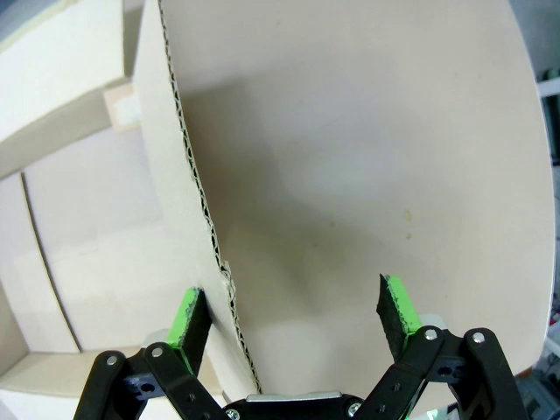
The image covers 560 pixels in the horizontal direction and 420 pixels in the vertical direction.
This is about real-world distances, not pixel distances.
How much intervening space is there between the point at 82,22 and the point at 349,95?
254mm

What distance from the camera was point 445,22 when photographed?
10.88 inches

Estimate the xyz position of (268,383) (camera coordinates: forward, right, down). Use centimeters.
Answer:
(34.4, -1.5, 19.8)

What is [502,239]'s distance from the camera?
31.3 centimetres

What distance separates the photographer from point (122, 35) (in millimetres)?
189

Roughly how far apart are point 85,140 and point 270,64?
215 mm

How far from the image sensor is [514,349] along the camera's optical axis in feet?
1.11

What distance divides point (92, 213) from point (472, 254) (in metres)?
0.43

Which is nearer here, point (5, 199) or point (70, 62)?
point (70, 62)

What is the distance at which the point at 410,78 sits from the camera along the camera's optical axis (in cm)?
28.8

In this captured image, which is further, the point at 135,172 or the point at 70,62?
the point at 135,172

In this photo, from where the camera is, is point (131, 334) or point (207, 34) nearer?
point (207, 34)

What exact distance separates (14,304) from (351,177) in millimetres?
483

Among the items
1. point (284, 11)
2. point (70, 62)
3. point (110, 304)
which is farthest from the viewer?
point (110, 304)

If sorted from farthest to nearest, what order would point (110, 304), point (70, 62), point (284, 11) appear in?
point (110, 304)
point (284, 11)
point (70, 62)

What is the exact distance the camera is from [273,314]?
0.33 m

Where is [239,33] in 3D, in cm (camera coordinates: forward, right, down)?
(28.4, -4.2, -18.4)

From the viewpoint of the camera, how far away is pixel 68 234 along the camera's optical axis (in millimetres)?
315

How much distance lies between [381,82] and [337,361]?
1.005ft

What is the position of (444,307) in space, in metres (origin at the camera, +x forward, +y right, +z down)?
(0.326, 0.189, 0.105)

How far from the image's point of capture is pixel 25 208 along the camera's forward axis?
0.31m

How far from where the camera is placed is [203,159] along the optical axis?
304 mm

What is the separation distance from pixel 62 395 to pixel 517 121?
0.59 meters
